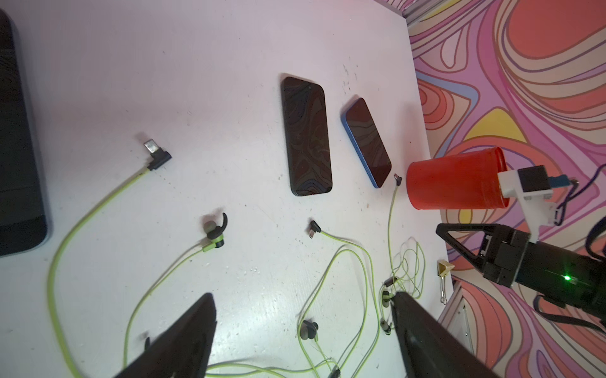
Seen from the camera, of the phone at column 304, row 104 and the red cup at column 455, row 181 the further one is the red cup.
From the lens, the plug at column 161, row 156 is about 0.18 m away.
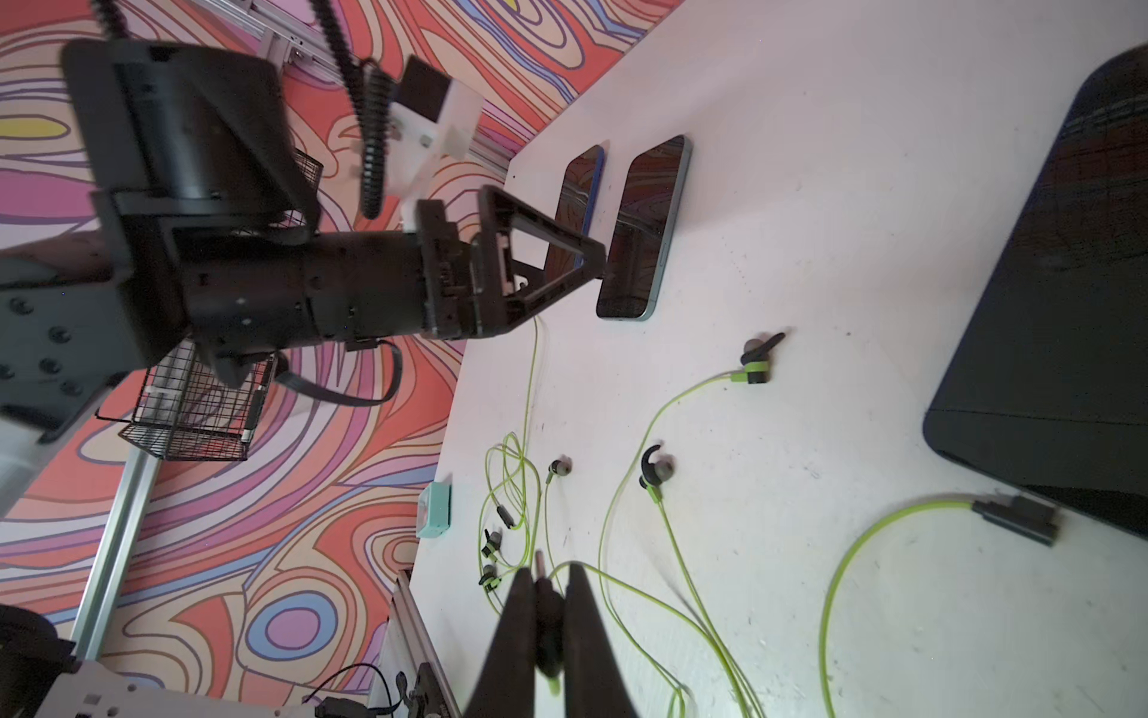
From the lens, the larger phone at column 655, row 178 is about 0.35 m away.
